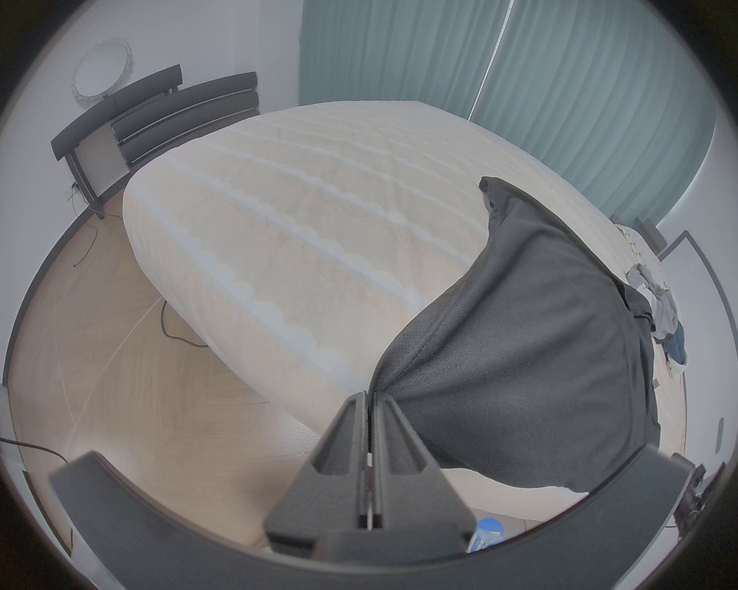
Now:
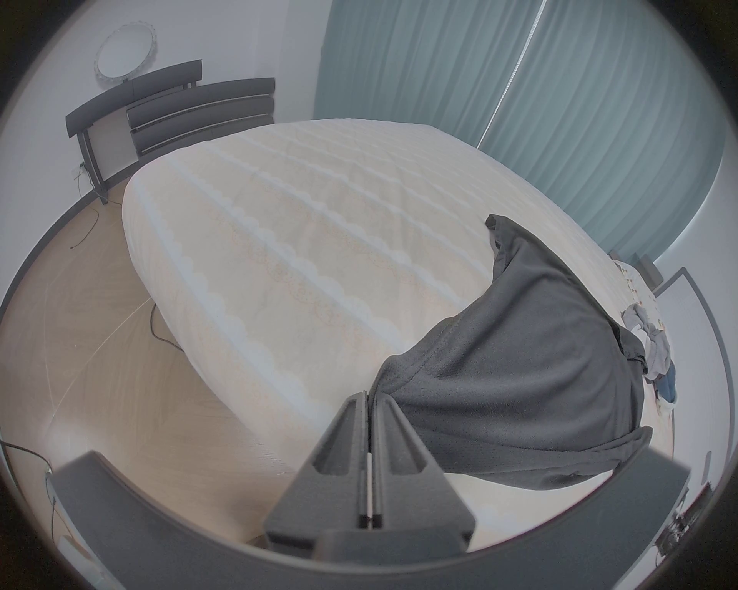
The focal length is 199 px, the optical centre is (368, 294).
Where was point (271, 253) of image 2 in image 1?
[273, 224]
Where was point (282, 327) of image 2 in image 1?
[288, 285]
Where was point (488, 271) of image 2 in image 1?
[483, 228]
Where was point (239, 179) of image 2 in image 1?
[235, 166]
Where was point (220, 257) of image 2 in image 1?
[225, 233]
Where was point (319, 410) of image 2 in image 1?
[329, 356]
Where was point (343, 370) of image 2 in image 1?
[348, 319]
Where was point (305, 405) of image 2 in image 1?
[314, 353]
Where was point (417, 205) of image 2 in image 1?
[409, 172]
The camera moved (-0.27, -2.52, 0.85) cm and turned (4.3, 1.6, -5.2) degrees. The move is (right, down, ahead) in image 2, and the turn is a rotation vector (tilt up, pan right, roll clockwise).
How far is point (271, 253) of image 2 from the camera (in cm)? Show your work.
Match in image 1: (273, 224)
Lens distortion: too large to triangulate
Depth: about 16.5 cm
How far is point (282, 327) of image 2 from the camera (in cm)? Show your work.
Match in image 1: (288, 285)
Lens distortion: small
Corrected for the turn = (288, 285) rotated by (-4.3, -1.6, 5.2) degrees = (282, 292)
Shift in y = 292 - 327 = -35 px
Pixels from centre = 292 - 294 = -2 px
Depth = (focal length * move down - pixels from centre * move ahead) / shift = (199 * (-2.52) - (-2) * 0.85) / (-35) = (-501.48 - (-1.7)) / (-35) = -499.78 / (-35) = 14.3 cm
